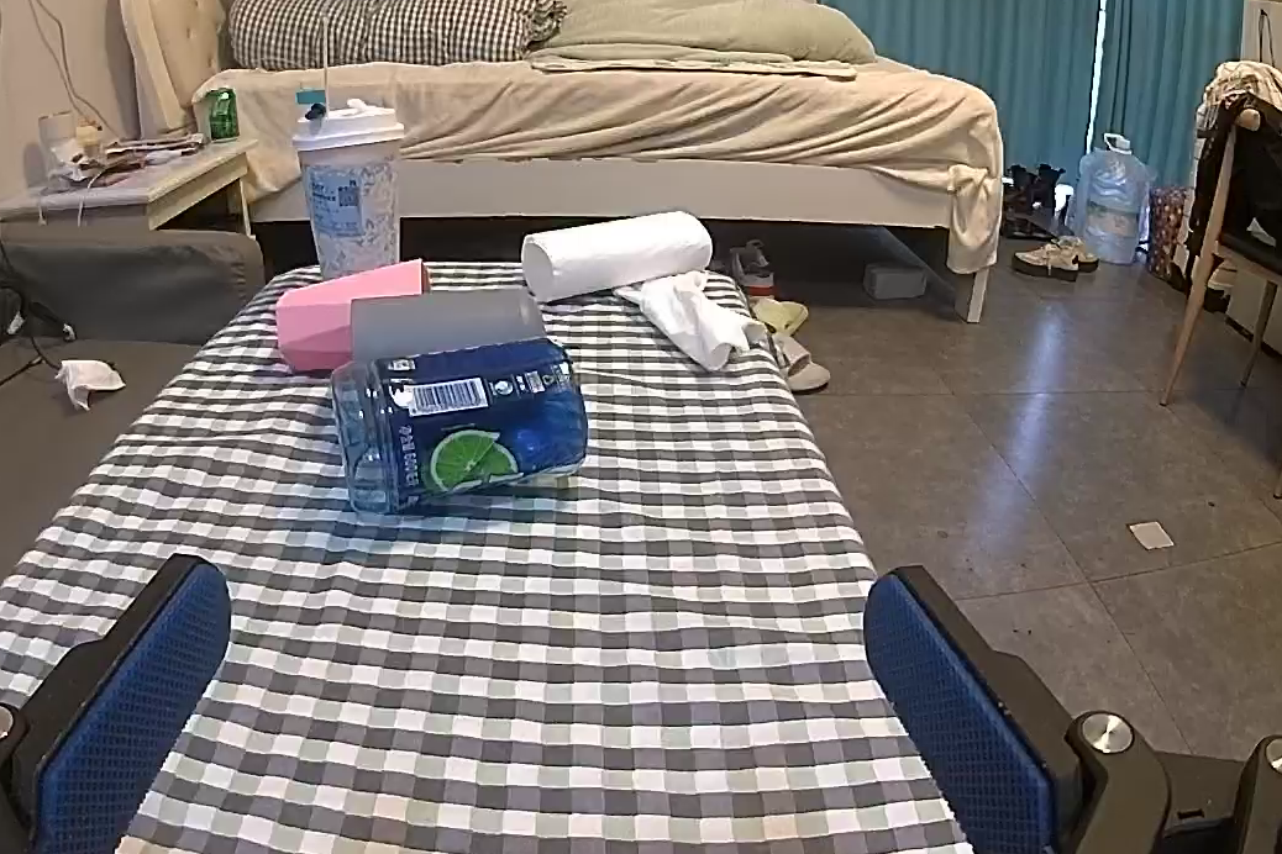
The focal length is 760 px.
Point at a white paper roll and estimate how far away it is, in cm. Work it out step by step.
Location: (589, 258)
Edge pixels: (524, 270), (709, 238)
Size in pixels = sqrt((709 - 524)^2 + (270 - 238)^2) = 188 px
True size: about 14.7 cm
Distance from the camera = focal length * true size / size in pixels = 760 * 14.7 / 188 = 59.4 cm
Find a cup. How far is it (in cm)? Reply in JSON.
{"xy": [350, 147], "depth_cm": 52.1}
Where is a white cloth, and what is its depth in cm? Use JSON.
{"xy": [707, 331], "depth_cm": 47.2}
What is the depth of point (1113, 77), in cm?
281.3
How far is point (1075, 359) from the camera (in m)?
1.573
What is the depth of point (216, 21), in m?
1.794
